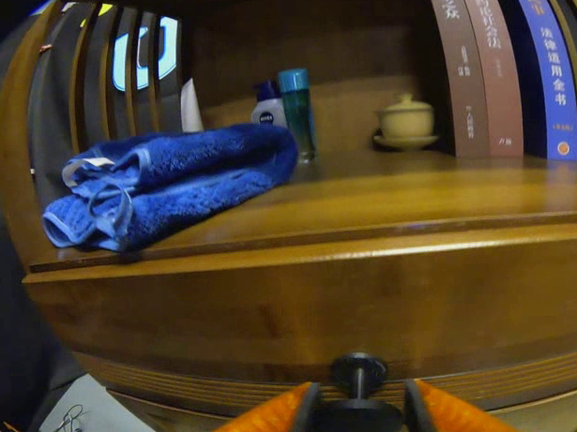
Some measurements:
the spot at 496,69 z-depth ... 21.4 cm
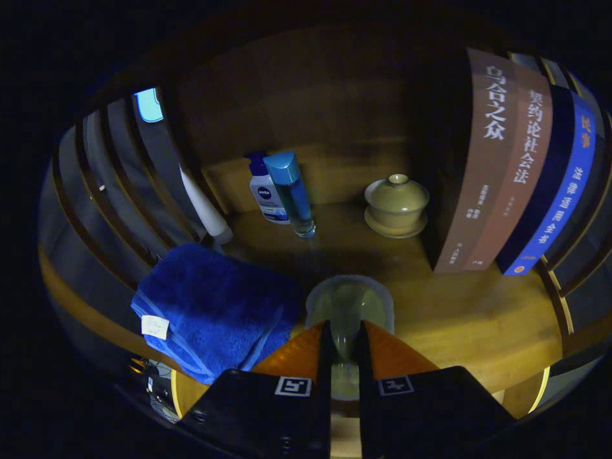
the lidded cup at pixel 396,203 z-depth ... 21.9 cm
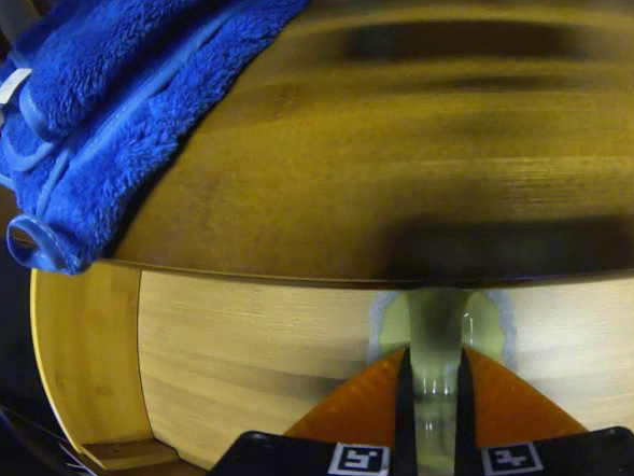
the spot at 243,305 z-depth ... 21.4 cm
